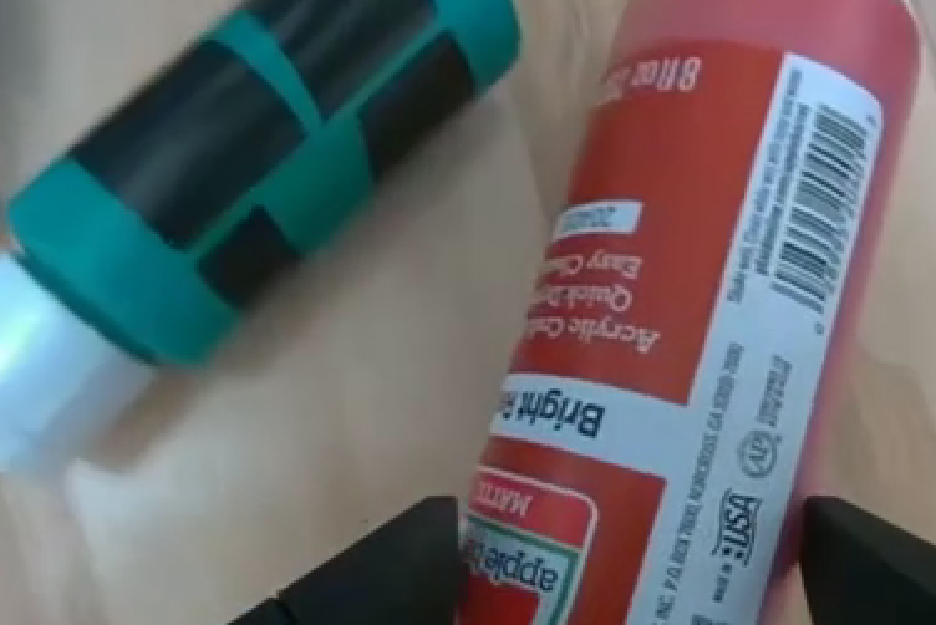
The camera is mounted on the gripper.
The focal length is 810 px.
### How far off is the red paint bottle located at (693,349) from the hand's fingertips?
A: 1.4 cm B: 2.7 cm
B

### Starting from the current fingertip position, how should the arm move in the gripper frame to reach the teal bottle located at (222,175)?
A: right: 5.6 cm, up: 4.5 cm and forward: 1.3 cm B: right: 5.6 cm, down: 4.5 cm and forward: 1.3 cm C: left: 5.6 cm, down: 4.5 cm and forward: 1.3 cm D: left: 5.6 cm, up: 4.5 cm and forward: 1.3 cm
D

